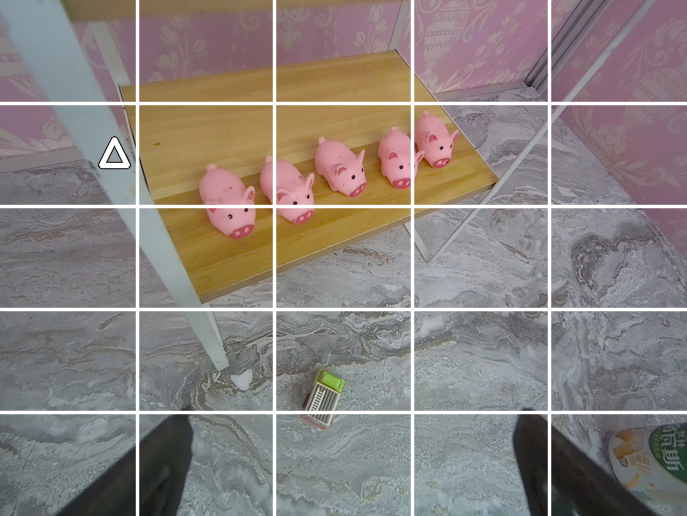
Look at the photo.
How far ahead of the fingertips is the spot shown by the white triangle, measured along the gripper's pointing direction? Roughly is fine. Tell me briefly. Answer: 39mm forward.
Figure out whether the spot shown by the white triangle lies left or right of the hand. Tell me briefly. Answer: Easy: left.
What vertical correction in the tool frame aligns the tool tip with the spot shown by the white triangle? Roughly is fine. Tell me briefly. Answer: 64mm up in the wrist view.
